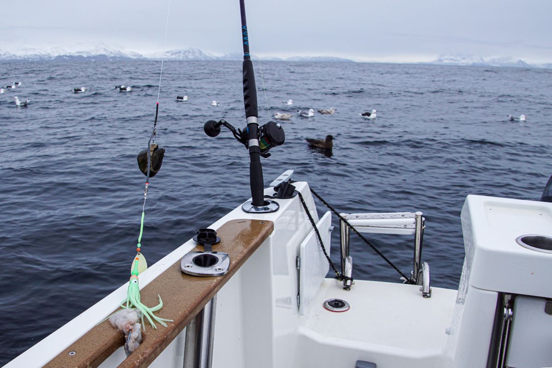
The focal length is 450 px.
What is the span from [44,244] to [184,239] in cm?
215

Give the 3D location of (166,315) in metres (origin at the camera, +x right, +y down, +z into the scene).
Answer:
(-0.36, 0.43, 1.49)

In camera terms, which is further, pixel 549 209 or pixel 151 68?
pixel 151 68

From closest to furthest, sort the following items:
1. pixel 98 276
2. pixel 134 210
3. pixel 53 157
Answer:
pixel 98 276 → pixel 134 210 → pixel 53 157

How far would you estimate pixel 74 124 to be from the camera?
18344 millimetres

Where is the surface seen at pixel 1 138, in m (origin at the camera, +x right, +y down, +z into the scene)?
(-9.19, -1.52, 15.19)

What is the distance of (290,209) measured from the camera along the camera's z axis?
113 inches

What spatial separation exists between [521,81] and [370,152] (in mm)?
57241

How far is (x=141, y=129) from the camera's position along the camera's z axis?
57.6ft

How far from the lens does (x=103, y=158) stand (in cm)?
1271

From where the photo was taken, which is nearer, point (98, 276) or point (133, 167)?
point (98, 276)

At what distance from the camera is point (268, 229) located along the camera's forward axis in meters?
2.34

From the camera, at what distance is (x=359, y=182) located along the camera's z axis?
11438mm

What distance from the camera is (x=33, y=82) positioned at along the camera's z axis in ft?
129

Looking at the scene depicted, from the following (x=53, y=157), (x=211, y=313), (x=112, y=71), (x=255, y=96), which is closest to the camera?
(x=211, y=313)

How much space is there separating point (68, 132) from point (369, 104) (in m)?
19.8

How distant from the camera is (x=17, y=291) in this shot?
18.7ft

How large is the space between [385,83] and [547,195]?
163 feet

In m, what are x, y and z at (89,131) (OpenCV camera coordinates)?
(-6.94, -1.96, 16.88)

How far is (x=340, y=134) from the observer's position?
1911cm

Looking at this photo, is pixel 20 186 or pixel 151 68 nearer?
pixel 20 186

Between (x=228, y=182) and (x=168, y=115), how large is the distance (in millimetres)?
12272

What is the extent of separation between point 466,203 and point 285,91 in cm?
3554
